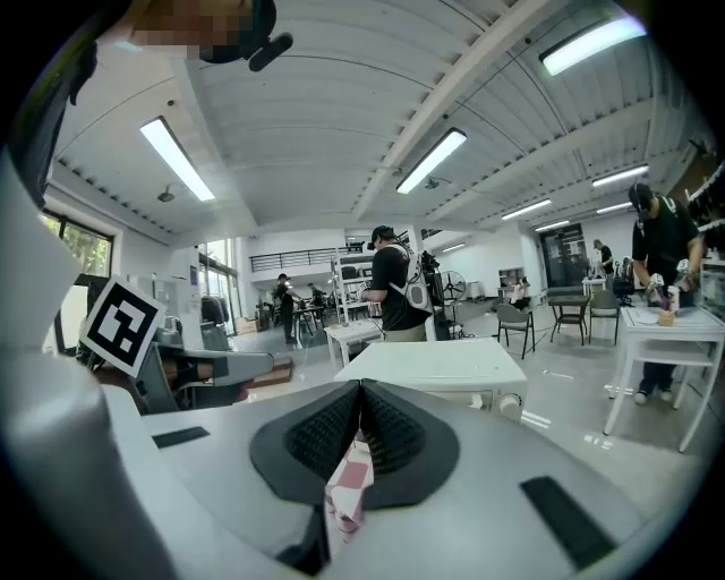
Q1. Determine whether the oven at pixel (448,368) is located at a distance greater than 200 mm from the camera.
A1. Yes.

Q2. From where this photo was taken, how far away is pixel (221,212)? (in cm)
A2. 218.0

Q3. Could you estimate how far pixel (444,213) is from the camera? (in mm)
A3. 3558

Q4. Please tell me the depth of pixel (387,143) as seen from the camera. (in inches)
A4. 64.9

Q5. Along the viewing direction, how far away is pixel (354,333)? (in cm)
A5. 189.6

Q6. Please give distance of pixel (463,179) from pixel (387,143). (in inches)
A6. 66.9

